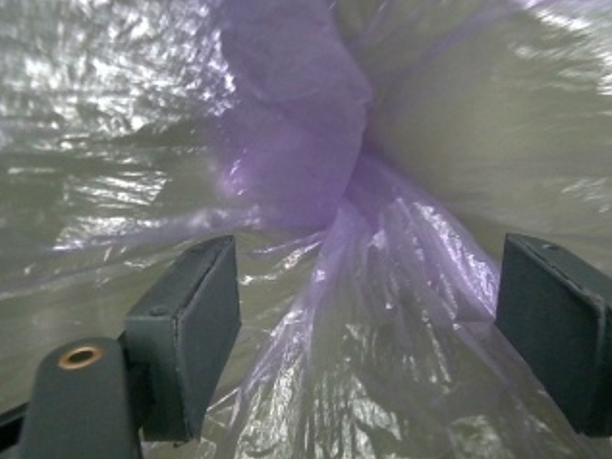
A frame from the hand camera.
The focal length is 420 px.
[request] Give the depth of the point at (597, 334) relative to the camera.
a) 4 cm
b) 7 cm
c) 11 cm
d) 19 cm
[reply] b) 7 cm
[request] So how far away from us is the point at (166, 311) in this picture?
a) 7 cm
b) 2 cm
c) 4 cm
[reply] a) 7 cm
[request] Say the depth of the point at (166, 301).
a) 2 cm
b) 4 cm
c) 7 cm
[reply] c) 7 cm
